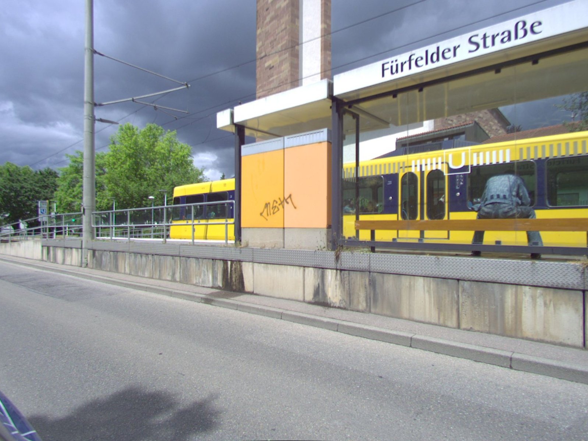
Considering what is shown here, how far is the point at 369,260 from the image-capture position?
5227 mm

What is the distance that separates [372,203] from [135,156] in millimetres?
37649

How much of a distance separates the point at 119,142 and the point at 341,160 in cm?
3930

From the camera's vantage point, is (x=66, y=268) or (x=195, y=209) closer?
(x=195, y=209)

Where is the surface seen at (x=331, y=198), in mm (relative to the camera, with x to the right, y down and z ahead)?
(605, -344, 5862)

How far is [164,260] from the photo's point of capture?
865 centimetres

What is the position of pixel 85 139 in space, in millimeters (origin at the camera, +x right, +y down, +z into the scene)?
(-6718, -2545, 11748)

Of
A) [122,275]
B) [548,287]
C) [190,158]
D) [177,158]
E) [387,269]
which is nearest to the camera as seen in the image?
[548,287]

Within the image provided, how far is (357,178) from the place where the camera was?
20.2 feet

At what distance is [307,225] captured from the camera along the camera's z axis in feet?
19.7

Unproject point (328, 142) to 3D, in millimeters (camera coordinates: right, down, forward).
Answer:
(549, -1216, 5838)

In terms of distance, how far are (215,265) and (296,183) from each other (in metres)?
2.52

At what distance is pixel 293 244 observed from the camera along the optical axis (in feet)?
20.3

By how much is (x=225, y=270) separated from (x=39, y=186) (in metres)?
69.8

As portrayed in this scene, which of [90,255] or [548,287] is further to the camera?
[90,255]

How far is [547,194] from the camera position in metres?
8.58

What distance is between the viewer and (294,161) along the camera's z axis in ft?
20.3

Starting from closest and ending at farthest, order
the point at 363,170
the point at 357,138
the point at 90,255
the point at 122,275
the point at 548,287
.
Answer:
1. the point at 548,287
2. the point at 363,170
3. the point at 357,138
4. the point at 122,275
5. the point at 90,255

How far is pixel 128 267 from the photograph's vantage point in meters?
9.78

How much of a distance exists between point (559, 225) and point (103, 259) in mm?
10923

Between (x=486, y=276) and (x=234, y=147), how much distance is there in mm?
4873

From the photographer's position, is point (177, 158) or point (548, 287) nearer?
point (548, 287)

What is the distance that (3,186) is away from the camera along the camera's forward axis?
59402 mm
